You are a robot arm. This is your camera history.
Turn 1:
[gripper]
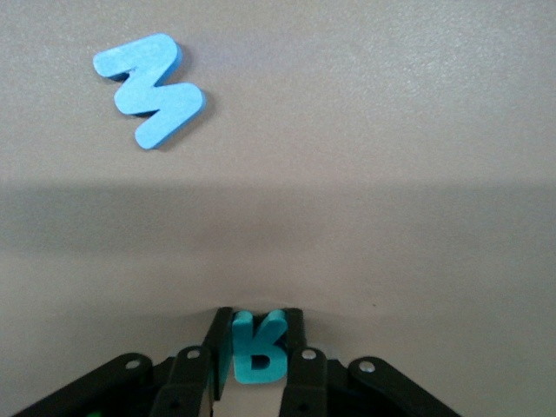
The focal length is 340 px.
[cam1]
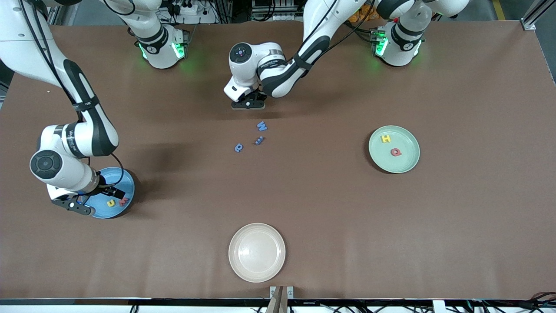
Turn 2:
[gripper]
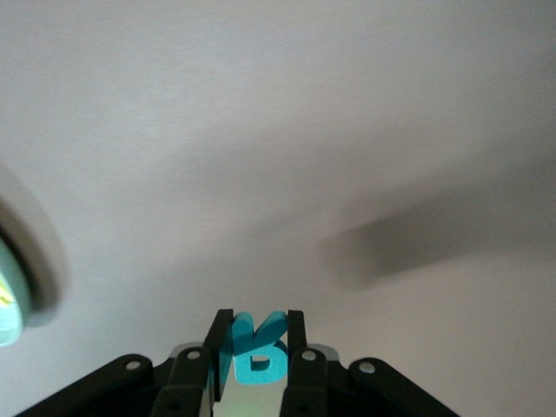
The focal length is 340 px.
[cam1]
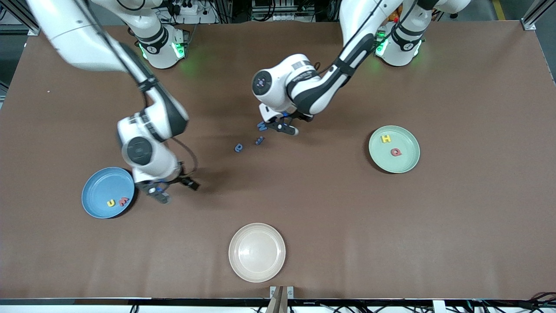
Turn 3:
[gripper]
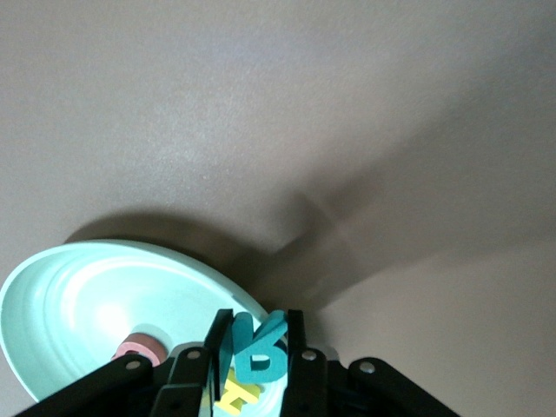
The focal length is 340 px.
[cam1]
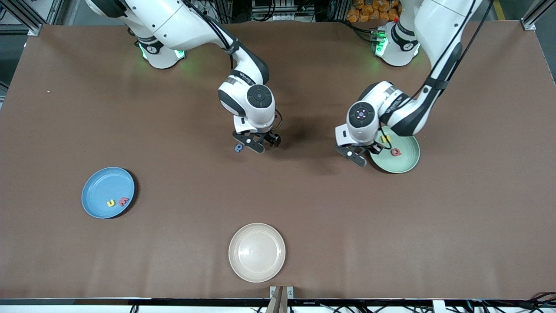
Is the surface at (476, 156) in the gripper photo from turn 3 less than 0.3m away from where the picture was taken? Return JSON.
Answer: {"answer": true}
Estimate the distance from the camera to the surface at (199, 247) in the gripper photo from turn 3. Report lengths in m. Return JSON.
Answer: {"answer_m": 0.192}
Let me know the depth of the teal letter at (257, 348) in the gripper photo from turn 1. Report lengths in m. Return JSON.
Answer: {"answer_m": 0.150}
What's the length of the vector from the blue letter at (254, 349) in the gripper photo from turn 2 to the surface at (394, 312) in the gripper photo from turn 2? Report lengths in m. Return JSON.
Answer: {"answer_m": 0.109}
